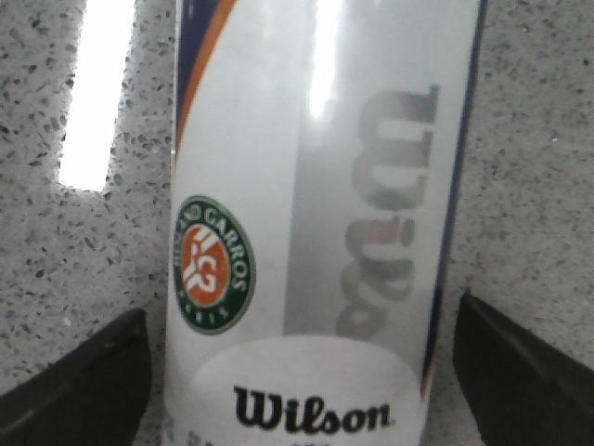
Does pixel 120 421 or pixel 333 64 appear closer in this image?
pixel 333 64

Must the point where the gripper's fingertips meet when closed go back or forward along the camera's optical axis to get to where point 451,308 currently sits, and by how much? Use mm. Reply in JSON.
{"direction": "forward", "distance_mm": 46}

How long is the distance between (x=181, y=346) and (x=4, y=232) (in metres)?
0.073

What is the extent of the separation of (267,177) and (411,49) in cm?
3.0

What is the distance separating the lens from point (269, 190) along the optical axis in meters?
0.073

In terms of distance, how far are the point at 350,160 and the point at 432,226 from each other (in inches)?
0.83

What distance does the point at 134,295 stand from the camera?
0.451 feet

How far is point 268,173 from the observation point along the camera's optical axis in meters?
0.072

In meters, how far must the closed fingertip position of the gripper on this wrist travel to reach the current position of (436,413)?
0.084

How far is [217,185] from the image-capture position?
0.076 metres

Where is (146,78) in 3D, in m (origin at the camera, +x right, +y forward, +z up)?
(-0.043, 0.127, 0.037)

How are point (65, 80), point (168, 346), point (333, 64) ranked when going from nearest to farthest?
point (333, 64), point (168, 346), point (65, 80)

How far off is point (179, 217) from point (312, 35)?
0.039 meters

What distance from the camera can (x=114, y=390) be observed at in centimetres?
9.5

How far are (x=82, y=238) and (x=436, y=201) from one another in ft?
0.331

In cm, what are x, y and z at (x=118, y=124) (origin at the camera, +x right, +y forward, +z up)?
(-5.1, 12.8, 2.5)

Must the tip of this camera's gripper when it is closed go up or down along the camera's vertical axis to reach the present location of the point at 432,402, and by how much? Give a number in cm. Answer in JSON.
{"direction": "down", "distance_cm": 3.8}

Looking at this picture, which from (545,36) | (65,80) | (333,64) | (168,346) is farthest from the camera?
(545,36)

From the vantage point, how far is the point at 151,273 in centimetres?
13.7

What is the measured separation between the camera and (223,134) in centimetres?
7.4

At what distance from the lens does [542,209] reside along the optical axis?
0.163 metres

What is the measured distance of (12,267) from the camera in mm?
129

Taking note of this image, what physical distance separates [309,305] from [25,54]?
102 mm

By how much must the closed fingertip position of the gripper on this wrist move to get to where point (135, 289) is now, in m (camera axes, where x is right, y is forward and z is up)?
(-0.050, 0.020, 0.009)

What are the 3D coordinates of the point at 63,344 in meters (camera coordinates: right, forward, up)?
(-0.070, 0.136, -0.039)
